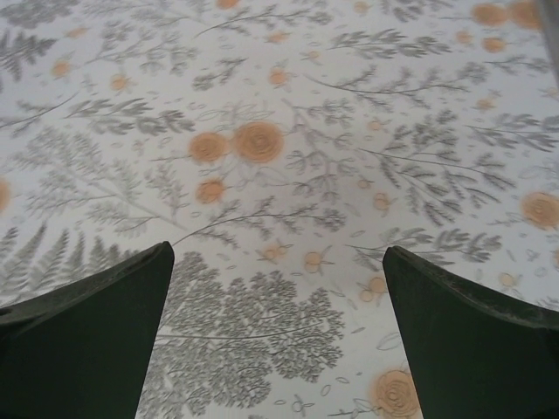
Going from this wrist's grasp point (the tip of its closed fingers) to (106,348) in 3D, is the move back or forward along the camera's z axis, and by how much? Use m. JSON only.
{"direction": "back", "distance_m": 0.055}

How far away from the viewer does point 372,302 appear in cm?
23.1

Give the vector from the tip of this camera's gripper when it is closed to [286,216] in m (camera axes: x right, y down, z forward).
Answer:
(0.006, -0.013, 0.105)

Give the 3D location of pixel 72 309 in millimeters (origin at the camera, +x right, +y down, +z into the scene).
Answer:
(-49, 24, 80)

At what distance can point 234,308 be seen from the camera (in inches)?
9.08

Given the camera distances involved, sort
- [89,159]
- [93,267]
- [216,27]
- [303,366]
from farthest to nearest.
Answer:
1. [216,27]
2. [89,159]
3. [93,267]
4. [303,366]

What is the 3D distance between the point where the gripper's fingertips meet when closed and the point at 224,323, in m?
0.10

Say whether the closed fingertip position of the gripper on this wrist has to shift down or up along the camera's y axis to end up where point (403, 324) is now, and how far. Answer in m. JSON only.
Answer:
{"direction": "down", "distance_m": 0.024}

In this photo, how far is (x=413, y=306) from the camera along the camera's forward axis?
0.12 metres

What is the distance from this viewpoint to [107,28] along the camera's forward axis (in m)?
0.32

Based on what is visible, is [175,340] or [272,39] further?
[272,39]

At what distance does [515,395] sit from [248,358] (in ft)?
0.58

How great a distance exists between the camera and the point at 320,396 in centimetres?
21.1

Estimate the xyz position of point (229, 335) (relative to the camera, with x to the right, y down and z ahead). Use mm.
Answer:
(-34, 84, 225)

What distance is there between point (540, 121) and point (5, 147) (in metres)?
0.44

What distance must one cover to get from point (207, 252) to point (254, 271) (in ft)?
0.12

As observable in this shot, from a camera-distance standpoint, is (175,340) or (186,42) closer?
(175,340)

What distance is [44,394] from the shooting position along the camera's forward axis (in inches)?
2.81

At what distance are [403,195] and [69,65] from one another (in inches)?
12.28

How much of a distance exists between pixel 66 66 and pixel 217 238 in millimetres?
218

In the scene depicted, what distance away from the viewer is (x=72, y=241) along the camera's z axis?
0.25 meters

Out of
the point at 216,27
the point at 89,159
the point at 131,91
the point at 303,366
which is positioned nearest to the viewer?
the point at 303,366

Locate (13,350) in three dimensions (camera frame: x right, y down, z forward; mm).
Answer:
(-49, 26, 62)

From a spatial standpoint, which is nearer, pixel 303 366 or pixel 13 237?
pixel 303 366

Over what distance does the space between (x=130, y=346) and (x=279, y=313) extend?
0.431 ft

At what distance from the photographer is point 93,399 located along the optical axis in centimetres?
8.8

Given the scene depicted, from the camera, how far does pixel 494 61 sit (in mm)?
305
